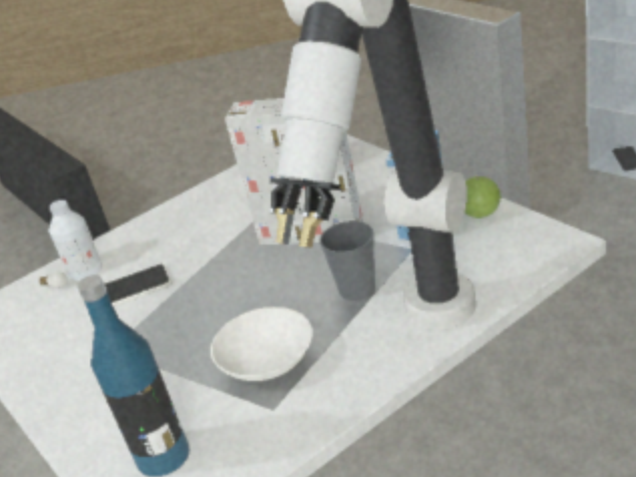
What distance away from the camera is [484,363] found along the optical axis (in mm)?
2351

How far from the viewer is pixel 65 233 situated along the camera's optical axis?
153.8 cm

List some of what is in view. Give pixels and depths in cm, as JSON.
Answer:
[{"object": "bottle", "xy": [133, 387], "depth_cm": 107.2}, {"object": "bowl", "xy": [261, 343], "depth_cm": 134.0}, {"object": "cup", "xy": [350, 265], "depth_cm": 134.2}]

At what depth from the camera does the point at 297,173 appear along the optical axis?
895mm

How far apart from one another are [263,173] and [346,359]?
37.7cm

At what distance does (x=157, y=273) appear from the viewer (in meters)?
1.549

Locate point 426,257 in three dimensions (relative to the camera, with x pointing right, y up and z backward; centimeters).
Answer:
(15.5, -2.8, -124.8)

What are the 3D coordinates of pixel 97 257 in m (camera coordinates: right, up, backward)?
(-0.403, -0.035, -1.599)

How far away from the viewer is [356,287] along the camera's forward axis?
4.505 feet

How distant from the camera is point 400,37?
40.46 inches

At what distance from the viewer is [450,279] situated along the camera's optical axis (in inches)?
50.21

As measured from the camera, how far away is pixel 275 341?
4.387ft
